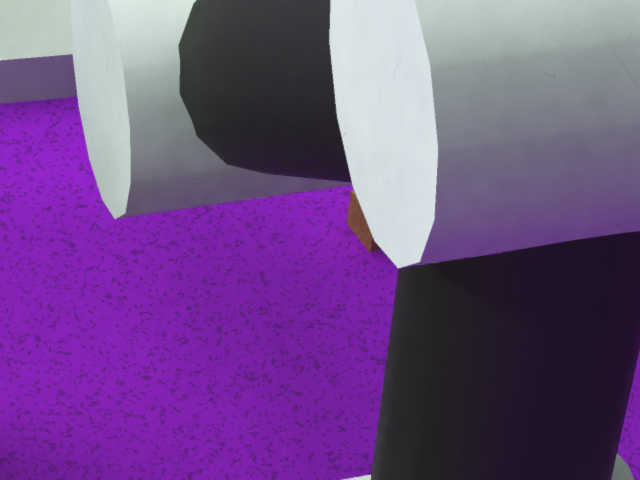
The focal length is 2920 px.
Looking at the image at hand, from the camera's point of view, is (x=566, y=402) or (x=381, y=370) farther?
(x=381, y=370)

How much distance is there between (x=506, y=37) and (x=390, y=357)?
0.156m

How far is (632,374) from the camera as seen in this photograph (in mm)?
850

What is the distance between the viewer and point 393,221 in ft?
2.533

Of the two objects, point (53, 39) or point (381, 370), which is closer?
point (381, 370)

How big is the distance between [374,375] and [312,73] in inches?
15.58

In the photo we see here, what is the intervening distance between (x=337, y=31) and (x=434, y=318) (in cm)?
8.5

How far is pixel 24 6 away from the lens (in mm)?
1380

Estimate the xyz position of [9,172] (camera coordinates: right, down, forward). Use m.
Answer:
(-0.139, -0.030, 1.307)

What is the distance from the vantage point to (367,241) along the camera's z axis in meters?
1.289

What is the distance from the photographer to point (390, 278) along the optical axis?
128.1cm

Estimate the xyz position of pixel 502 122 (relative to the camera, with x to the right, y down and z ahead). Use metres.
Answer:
(0.046, -0.029, 0.728)

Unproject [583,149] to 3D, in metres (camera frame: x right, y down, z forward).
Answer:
(0.067, -0.023, 0.737)

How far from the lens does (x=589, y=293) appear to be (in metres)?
0.791

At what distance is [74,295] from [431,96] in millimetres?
554

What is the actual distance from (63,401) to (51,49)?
21.3cm

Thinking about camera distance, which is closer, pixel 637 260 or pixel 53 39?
pixel 637 260

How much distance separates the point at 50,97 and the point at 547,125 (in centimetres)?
63.7

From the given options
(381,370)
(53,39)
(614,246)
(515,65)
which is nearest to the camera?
(515,65)

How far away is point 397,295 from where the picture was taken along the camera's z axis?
2.758 ft

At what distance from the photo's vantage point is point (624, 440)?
1.228m

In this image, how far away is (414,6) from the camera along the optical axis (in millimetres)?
726

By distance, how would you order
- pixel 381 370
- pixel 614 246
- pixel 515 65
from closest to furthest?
pixel 515 65, pixel 614 246, pixel 381 370
